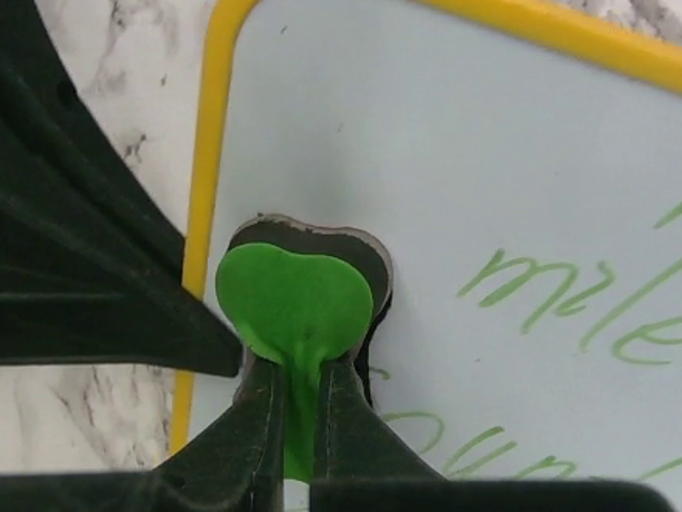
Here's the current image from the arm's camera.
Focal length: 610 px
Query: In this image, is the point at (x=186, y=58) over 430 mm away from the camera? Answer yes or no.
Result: No
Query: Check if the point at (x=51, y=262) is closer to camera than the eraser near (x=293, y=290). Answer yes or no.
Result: No
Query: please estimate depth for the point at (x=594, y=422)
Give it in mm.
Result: 151 mm
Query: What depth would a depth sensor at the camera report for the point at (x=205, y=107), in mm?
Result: 130 mm
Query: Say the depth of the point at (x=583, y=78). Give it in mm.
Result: 108 mm
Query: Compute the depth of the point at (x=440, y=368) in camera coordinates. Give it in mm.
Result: 154 mm
